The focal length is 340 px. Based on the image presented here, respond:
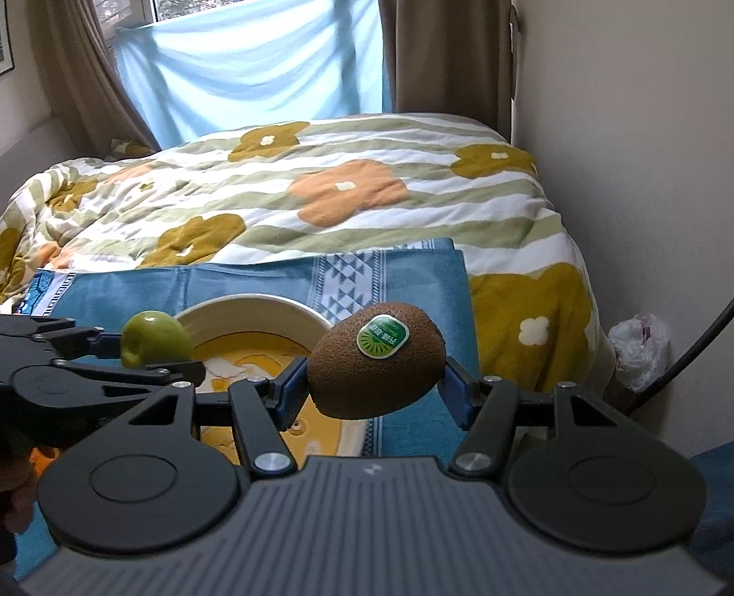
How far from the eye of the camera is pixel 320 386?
0.407 feet

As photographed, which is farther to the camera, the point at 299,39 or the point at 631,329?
the point at 299,39

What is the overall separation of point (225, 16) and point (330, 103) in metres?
0.669

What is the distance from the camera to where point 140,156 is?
1355 mm

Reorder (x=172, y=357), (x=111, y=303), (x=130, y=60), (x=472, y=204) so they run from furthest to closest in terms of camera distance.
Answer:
(x=130, y=60)
(x=472, y=204)
(x=111, y=303)
(x=172, y=357)

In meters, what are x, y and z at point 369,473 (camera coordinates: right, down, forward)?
(0.000, 0.034, 0.055)

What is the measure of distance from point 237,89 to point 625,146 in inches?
60.11

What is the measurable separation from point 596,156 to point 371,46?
3.430 feet

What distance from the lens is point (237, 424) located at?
7.3cm

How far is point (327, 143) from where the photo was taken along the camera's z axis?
3.268ft

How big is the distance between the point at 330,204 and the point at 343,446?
0.644 meters

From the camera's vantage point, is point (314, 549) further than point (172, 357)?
No

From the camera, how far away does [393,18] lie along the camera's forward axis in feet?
3.400

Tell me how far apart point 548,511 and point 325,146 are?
1058mm

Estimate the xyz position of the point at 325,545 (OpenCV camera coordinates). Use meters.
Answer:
(-0.007, 0.037, 0.038)

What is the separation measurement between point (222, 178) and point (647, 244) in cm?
114.1

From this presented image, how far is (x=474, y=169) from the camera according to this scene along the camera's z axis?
82.0cm

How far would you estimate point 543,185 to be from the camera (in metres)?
1.035

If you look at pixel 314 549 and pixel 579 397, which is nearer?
pixel 314 549

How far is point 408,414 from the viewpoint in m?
0.218

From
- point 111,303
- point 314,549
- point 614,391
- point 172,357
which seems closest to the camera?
point 314,549

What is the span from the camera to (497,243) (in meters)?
0.612

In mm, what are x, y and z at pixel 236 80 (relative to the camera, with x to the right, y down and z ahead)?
(-622, -932, 1282)
